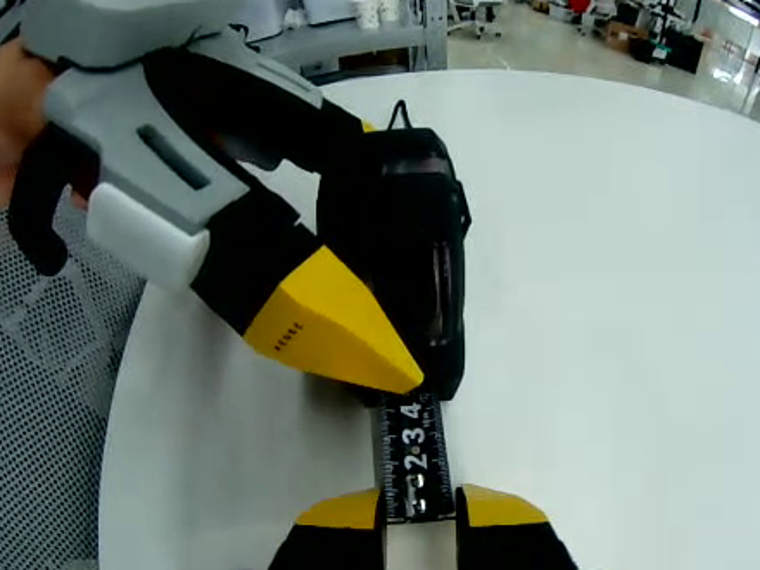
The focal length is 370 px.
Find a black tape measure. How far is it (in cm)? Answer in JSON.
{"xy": [417, 489], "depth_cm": 11.2}
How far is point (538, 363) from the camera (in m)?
0.156
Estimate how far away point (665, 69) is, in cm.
263.6
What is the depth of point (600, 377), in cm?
15.1
